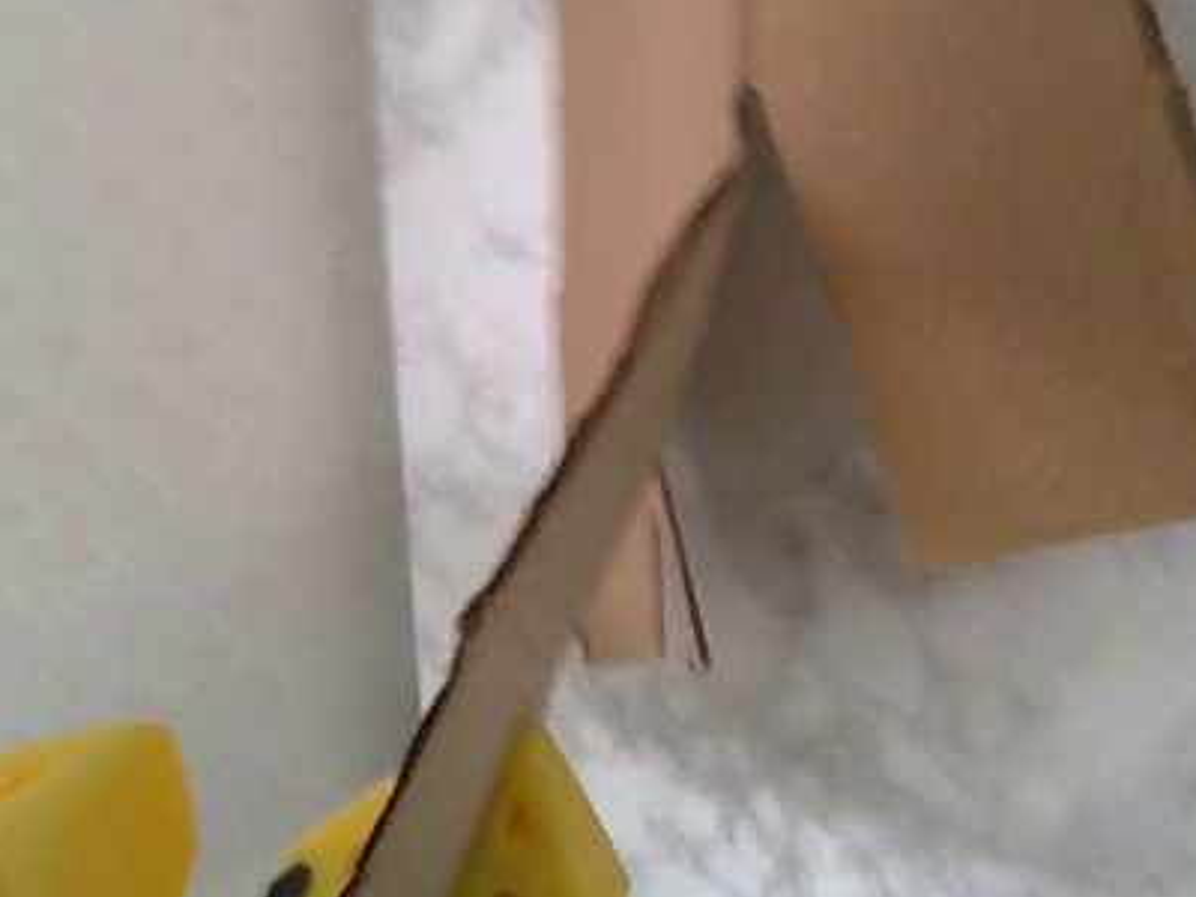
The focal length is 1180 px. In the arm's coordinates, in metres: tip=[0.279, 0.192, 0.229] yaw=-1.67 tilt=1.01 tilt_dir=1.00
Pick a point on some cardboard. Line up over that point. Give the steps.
Cardboard: pixel (414, 877)
Spot straight below the gripper: right of the image
Error right in the image ≈ -0.086 m
Error up in the image ≈ -0.046 m
Image right, in the arm's axes = (cos(yaw), sin(yaw)) = (cos(-1.67), sin(-1.67)) = (-0.099, -0.995)
Image up, in the arm's axes = (-sin(yaw), cos(yaw)) = (0.995, -0.099)
Move = error right × image right + error up × image up = -0.086 × (-0.099, -0.995) + (-0.046) × (0.995, -0.099) = (-0.037, 0.090) m
Goal = tip + move = (0.279, 0.192) + (-0.037, 0.090) = (0.242, 0.282) m
Length of the move = √((-0.037)² + 0.090²) = 0.097 m
Lined up before moving (within 0.02 m)? 0.097 ≥ 0.02, so no
